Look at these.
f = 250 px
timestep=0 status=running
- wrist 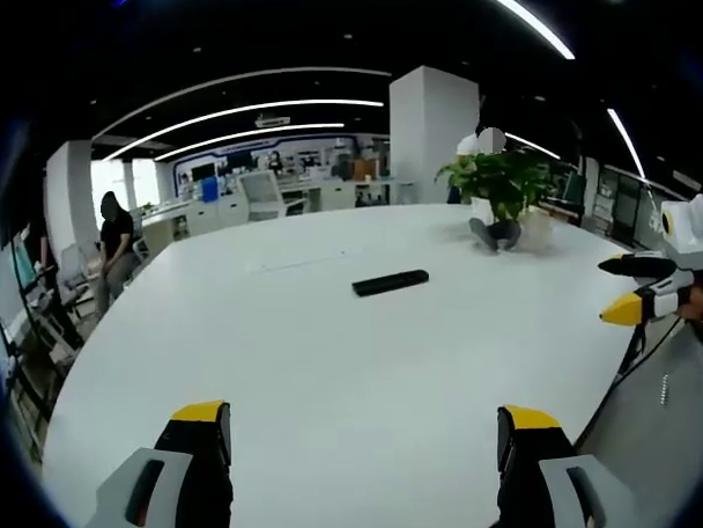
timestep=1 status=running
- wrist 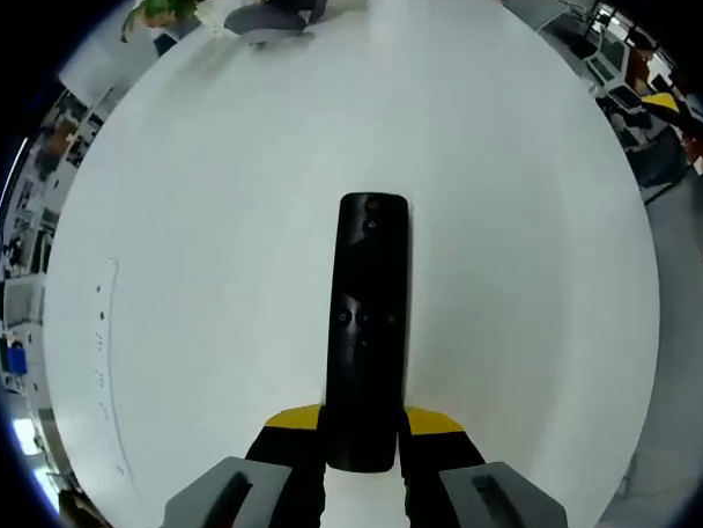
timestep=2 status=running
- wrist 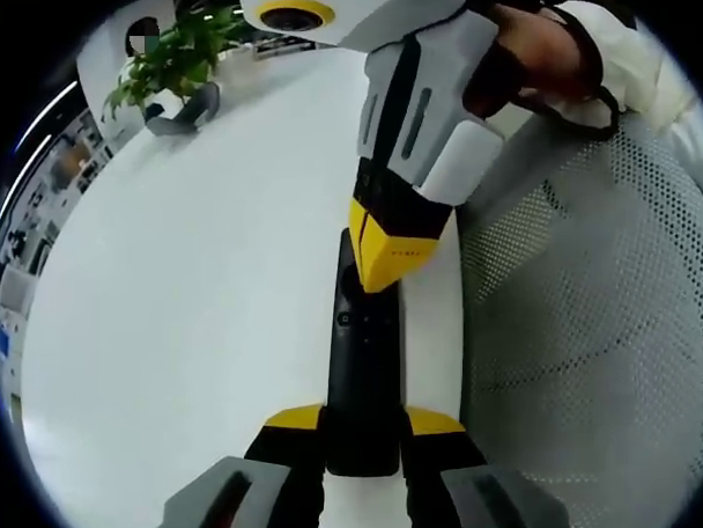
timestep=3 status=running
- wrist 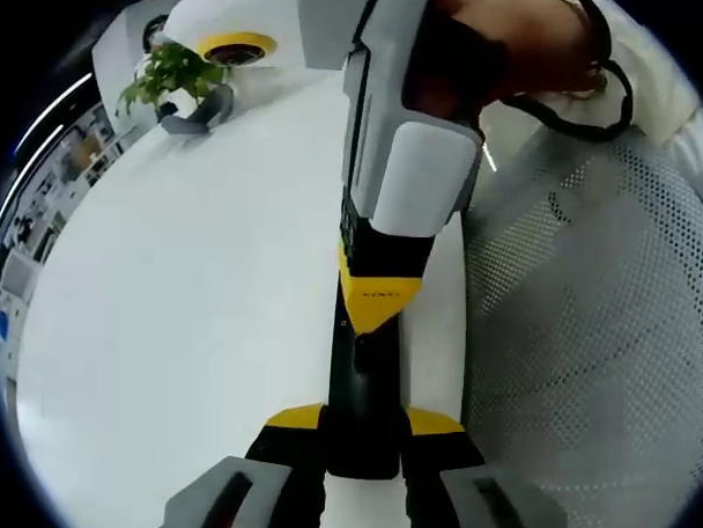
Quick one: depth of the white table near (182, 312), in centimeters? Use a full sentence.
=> The white table near (182, 312) has a depth from the camera of 16.0cm.
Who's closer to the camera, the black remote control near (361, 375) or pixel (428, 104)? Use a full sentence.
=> Between the black remote control near (361, 375) and pixel (428, 104), the one closer to the camera is pixel (428, 104).
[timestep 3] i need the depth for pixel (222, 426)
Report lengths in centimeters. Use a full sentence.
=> The estimated depth of pixel (222, 426) from the camera is 11.2cm.
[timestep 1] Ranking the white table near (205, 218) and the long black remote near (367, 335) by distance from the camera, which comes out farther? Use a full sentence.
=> Of the white table near (205, 218) and the long black remote near (367, 335), the more remote from the camera is the white table.
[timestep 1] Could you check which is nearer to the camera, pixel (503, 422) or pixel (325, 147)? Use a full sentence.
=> Of pixel (503, 422) and pixel (325, 147), the camera is closer to pixel (503, 422).
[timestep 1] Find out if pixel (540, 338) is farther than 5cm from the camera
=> Yep.
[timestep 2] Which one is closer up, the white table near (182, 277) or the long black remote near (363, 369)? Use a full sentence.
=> Comparing the white table near (182, 277) and the long black remote near (363, 369), the smaller distance from the camera belongs to the long black remote.
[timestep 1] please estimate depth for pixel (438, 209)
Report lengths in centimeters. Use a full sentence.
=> The distance from the camera to pixel (438, 209) is 13.9cm.
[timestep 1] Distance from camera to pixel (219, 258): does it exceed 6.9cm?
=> Yep.
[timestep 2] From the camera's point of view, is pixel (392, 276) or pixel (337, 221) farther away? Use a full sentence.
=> When pixel (337, 221) and pixel (392, 276) are compared by camera distance, the farther is pixel (337, 221).
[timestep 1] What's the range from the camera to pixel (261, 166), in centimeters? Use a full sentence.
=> The distance between the camera and pixel (261, 166) comes out to 16.1cm.
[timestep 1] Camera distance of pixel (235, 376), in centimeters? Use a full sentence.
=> Measured from the camera, pixel (235, 376) is 12.9cm away.
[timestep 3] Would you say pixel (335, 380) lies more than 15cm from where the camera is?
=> Nope.
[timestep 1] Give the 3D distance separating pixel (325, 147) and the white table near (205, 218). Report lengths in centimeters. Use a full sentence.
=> As the crow flies, pixel (325, 147) to the white table near (205, 218) is 10.2cm.
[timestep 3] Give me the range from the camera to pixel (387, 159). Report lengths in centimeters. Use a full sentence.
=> The depth of pixel (387, 159) is 5.1cm.
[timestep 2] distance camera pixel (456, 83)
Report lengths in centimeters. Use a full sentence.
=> Pixel (456, 83) sits 4.9cm from the camera.
